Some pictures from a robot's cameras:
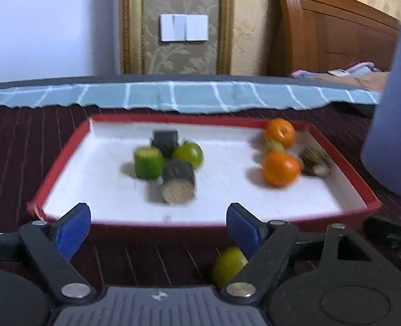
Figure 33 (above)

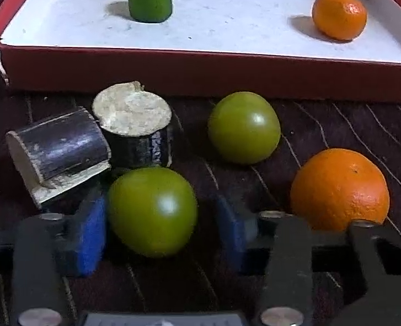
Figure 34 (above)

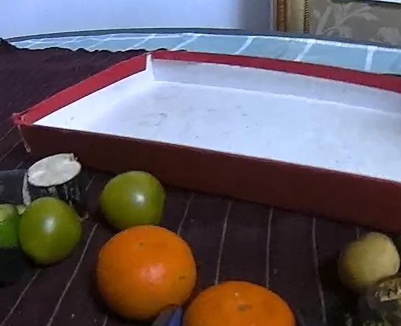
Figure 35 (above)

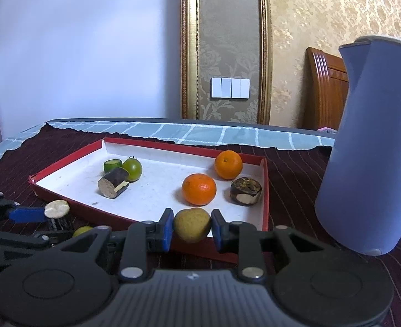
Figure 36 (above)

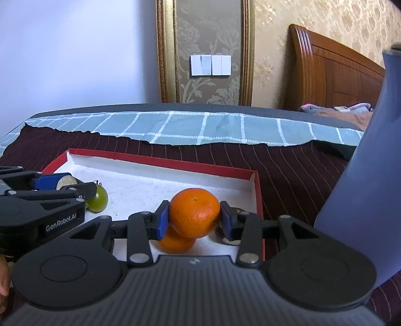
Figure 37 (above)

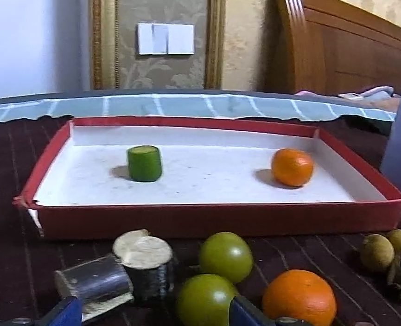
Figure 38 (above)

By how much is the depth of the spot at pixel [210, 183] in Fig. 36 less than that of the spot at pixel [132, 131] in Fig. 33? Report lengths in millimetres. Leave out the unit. 116
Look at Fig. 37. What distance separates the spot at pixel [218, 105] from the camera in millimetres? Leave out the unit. 514
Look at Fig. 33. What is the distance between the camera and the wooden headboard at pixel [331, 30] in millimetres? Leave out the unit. 1130
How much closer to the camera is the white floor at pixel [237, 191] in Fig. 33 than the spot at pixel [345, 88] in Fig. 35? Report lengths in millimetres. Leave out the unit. 66
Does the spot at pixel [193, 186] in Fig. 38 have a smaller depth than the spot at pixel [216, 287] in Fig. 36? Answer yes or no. no
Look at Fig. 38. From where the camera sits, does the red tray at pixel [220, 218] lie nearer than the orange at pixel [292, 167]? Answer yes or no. yes
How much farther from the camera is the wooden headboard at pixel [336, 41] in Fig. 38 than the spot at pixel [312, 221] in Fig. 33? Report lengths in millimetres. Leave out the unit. 1035
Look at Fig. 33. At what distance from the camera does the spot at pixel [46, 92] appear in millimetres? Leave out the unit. 523
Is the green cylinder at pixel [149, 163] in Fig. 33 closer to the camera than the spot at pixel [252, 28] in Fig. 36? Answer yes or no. yes
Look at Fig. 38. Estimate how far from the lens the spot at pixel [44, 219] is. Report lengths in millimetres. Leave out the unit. 216
